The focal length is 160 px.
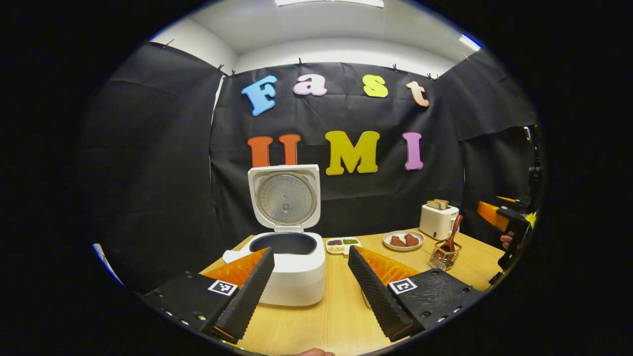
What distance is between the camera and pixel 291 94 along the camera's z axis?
899 millimetres

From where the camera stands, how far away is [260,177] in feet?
1.623

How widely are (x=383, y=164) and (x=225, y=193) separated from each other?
104.9 centimetres

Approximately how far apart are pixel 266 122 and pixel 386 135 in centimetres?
77.3

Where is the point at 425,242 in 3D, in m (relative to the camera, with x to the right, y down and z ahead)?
(0.513, 0.328, 0.561)

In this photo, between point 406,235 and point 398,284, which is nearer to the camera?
point 398,284

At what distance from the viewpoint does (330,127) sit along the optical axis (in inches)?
35.97

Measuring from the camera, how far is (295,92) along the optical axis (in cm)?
89.6

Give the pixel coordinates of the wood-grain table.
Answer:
[341,317]

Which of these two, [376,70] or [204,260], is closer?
[204,260]

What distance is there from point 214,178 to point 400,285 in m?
1.100

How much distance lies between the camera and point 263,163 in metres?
0.920

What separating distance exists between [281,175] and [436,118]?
1190mm

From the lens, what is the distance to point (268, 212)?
531 mm

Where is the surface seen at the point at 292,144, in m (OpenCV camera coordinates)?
(-0.142, -0.250, 0.921)

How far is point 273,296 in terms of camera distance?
0.784ft

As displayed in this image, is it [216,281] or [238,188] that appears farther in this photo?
[238,188]

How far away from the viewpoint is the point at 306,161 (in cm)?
93.4
